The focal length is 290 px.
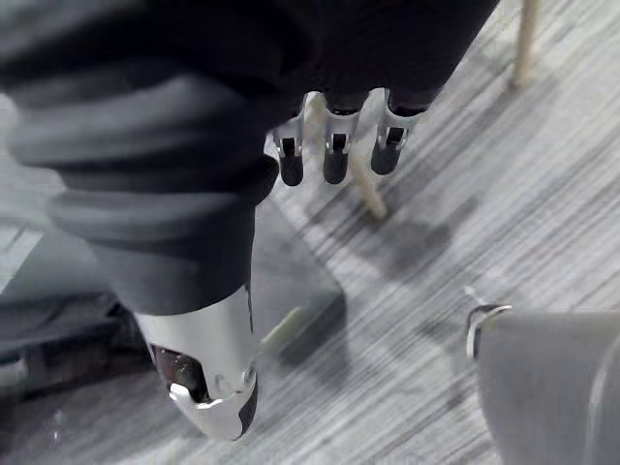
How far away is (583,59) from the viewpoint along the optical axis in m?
0.501

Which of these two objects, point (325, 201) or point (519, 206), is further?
point (325, 201)

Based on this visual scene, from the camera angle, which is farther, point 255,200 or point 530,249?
point 530,249

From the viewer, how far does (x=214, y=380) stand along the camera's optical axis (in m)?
0.120

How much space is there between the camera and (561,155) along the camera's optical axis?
492 millimetres

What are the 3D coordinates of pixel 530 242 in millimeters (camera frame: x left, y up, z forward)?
(-379, 1, 487)

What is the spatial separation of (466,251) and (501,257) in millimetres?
53

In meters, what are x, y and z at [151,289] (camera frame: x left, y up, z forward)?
(0.047, -0.014, 0.093)

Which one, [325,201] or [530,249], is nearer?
[530,249]

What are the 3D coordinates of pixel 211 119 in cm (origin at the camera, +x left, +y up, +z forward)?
(1.5, 2.1, 5.0)

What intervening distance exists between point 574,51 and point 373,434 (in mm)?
771

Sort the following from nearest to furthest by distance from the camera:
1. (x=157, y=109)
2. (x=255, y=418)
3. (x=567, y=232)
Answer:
(x=157, y=109) → (x=567, y=232) → (x=255, y=418)

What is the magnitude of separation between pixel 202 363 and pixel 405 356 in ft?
1.650

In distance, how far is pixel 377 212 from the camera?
60.3cm

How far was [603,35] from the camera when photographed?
49.4 centimetres

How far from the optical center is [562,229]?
473mm

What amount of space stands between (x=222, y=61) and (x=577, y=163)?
64.6cm

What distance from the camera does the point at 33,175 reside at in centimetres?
19.1

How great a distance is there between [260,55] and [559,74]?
0.712 metres

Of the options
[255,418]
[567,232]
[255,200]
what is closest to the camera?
[255,200]

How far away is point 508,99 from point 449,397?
545 mm

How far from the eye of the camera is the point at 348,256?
0.620 metres

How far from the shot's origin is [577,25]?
20.26 inches
